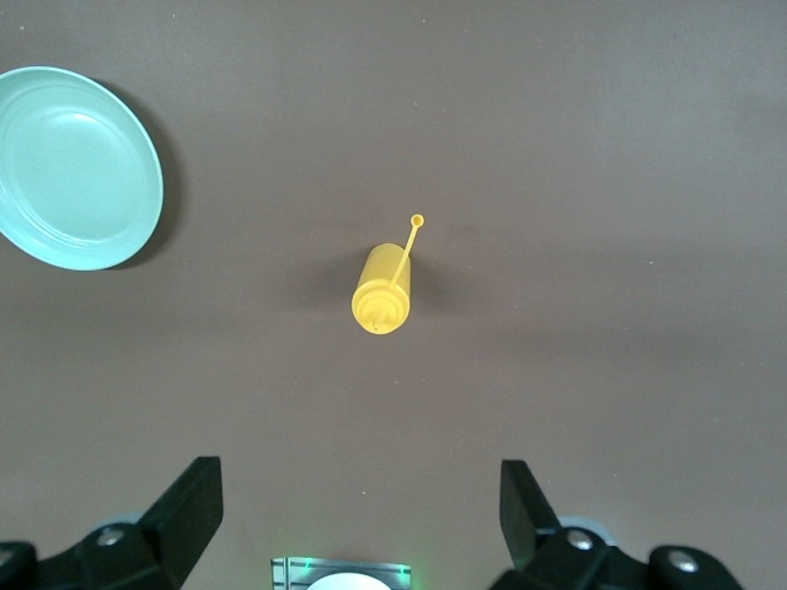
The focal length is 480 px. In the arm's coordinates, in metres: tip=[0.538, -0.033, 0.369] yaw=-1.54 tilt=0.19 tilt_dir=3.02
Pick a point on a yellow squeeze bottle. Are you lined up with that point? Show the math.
Yellow squeeze bottle: at (381, 300)
Spot straight below the gripper: (387, 293)
Error right in the image ~ -0.004 m
Error up in the image ~ -0.005 m
Image right, in the arm's axes = (cos(yaw), sin(yaw)) = (cos(-1.54), sin(-1.54)) = (0.031, -1.000)
Image up, in the arm's axes = (-sin(yaw), cos(yaw)) = (1.000, 0.031)
Move = error right * image right + error up * image up = -0.004 * (0.031, -1.000) + (-0.005) * (1.000, 0.031) = (-0.005, 0.004) m
Target = tip + move = (0.538, -0.033) + (-0.005, 0.004) = (0.533, -0.029) m
Distance to move = sqrt((-0.005)**2 + 0.004**2) = 0.006 m
Lined up (within 0.02 m)? 0.006 < 0.02, so yes
